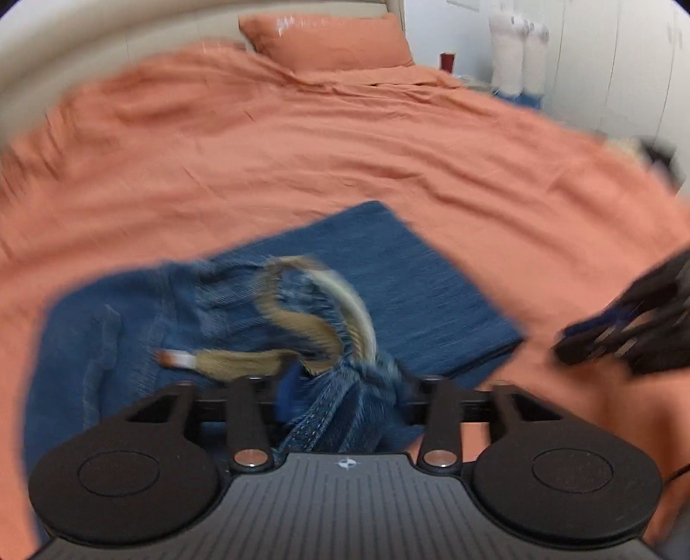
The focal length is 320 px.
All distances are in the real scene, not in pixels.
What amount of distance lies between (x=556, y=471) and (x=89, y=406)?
256 mm

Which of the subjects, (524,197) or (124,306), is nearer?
(124,306)

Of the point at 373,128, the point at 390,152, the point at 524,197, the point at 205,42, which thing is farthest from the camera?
the point at 205,42

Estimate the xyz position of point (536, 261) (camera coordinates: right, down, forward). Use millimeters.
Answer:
(186, -26, 272)

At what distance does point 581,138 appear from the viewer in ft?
1.801

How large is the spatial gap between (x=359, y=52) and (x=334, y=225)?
101.2 cm

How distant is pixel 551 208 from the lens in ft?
1.114

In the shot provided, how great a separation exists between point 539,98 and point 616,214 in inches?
71.29

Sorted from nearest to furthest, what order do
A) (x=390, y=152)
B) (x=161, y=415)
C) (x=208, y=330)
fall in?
(x=161, y=415) → (x=208, y=330) → (x=390, y=152)

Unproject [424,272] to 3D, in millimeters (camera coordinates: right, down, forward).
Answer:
(66, -13, 263)

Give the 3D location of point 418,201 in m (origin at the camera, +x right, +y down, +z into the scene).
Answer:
(0.081, -0.096, 0.342)

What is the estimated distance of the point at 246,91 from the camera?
2.359 feet

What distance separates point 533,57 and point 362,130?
1.717 meters

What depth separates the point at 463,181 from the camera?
37.7 centimetres

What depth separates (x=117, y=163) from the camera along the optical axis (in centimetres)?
45.9

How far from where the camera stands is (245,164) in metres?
0.401

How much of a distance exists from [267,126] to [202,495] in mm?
594

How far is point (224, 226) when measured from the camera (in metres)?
0.304

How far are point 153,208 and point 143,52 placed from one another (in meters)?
0.969

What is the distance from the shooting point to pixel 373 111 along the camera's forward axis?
0.580 metres

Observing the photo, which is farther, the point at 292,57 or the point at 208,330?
the point at 292,57

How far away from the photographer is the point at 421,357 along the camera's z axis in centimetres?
19.1

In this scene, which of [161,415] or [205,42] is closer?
[161,415]
